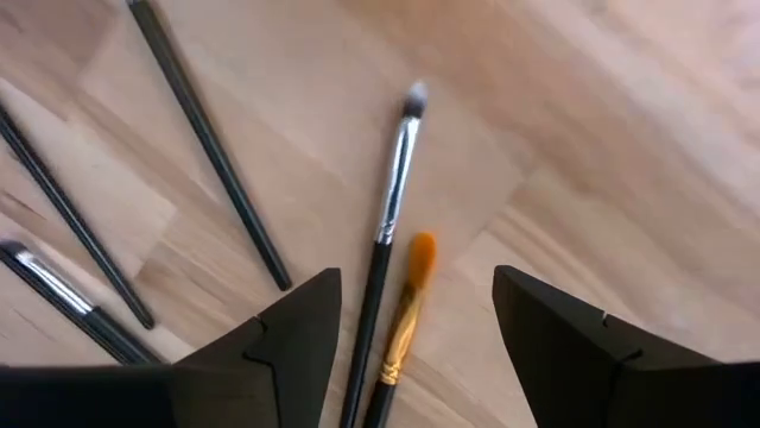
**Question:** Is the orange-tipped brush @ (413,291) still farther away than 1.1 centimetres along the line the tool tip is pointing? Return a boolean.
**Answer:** True

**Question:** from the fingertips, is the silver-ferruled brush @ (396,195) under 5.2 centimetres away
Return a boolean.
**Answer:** True

